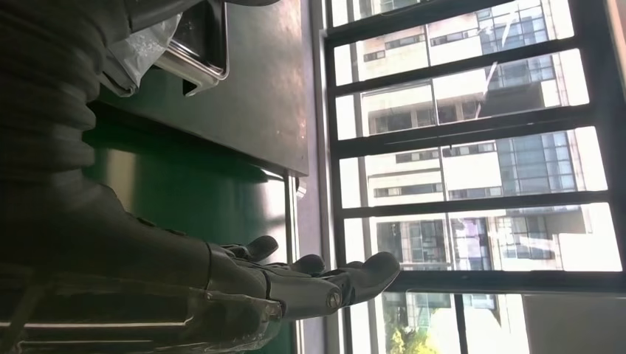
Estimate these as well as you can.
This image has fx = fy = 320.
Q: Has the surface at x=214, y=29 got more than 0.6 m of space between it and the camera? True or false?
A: False.
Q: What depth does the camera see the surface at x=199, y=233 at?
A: ~0.412 m.
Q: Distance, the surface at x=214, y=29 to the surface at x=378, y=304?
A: ~2.151 m.
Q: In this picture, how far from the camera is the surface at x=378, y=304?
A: ~2.137 m.
